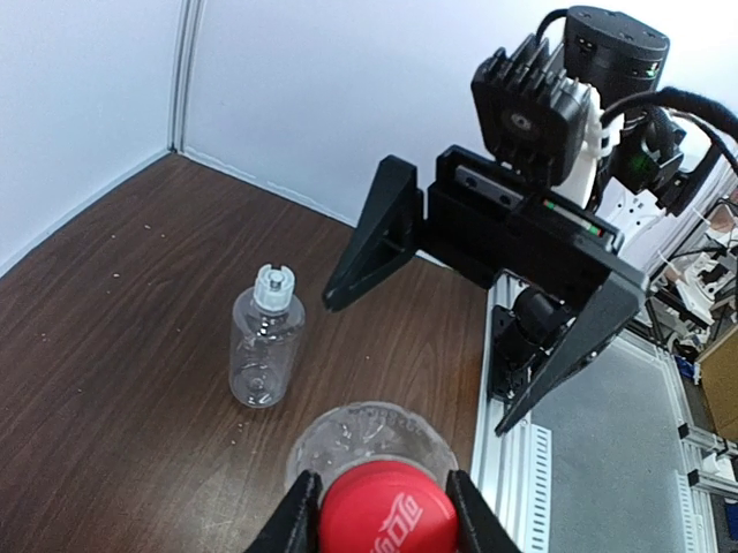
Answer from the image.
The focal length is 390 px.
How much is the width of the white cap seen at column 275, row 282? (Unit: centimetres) 3.3
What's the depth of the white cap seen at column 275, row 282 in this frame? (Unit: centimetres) 30.8
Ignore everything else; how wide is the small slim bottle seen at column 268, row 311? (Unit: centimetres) 6.1
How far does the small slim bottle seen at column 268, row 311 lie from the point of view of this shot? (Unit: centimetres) 31.7
